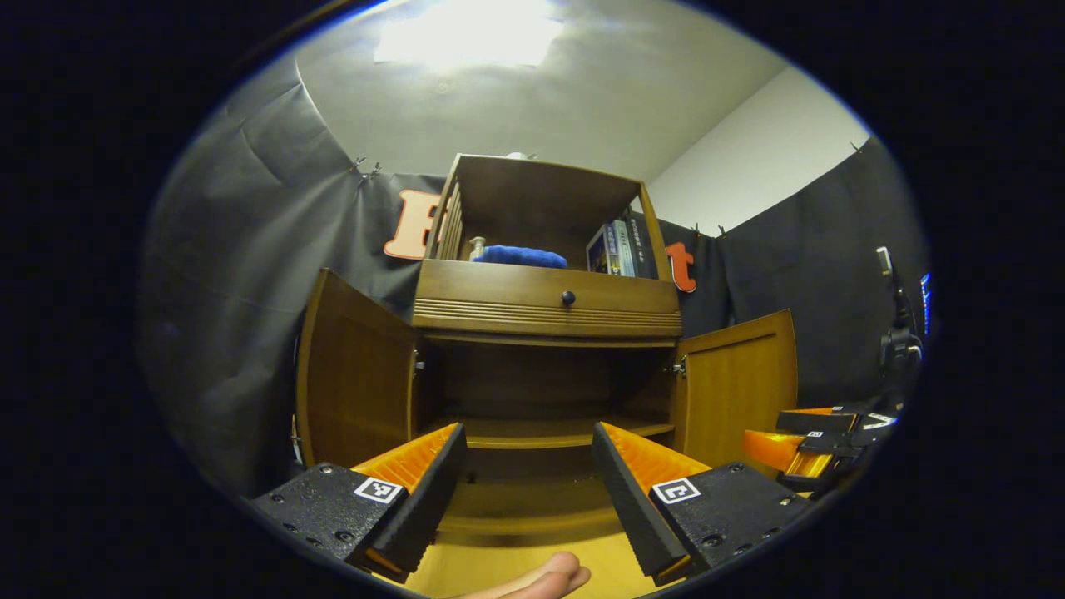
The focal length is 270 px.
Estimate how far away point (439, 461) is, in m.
0.093
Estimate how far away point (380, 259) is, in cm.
76.9
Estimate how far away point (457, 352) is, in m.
0.743
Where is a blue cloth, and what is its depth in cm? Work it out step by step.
Position in the image: (501, 254)
Endpoints: (483, 253), (565, 259)
Apparent size = sqrt((565 - 483)^2 + (259 - 253)^2) = 82 px
True size ≈ 16.7 cm
Depth = focal length * true size / apparent size = 270 * 16.7 / 82 = 55.0 cm
